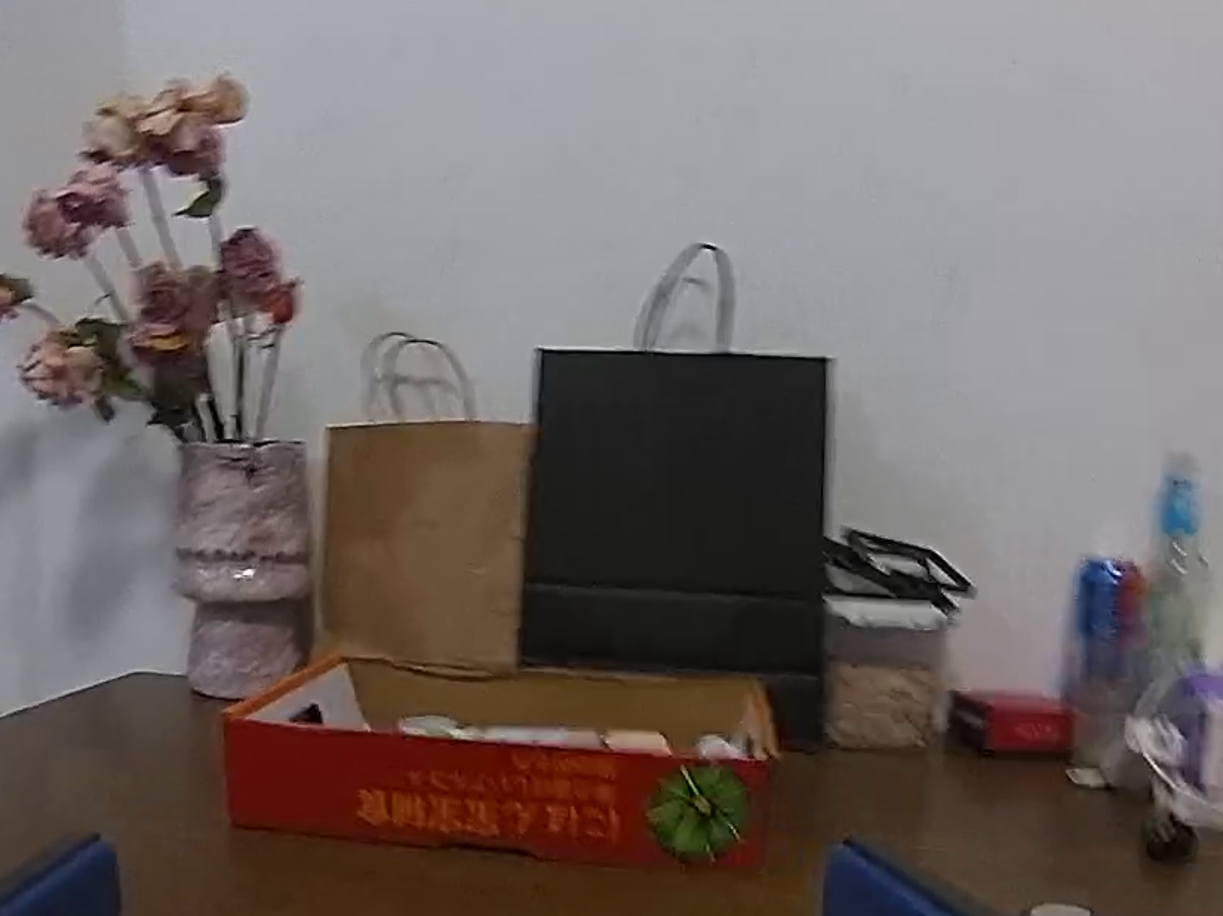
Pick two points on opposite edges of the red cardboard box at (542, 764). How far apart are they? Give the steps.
Real span ≈ 32.4 cm
Endpoints: (224, 746), (767, 777)
Span in the image = √((767 − 224)² + (777 − 746)²) = 544 px
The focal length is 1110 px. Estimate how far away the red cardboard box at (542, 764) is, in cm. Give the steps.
Depth = focal length × real span / span in the image = 1110 × 32.4 / 544 = 66.1 cm
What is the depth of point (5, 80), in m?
1.159
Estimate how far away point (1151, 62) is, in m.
0.845
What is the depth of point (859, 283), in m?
0.951
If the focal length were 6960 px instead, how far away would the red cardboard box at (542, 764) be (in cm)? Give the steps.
Depth = focal length × real span / span in the image = 6960 × 32.4 / 544 = 414.5 cm
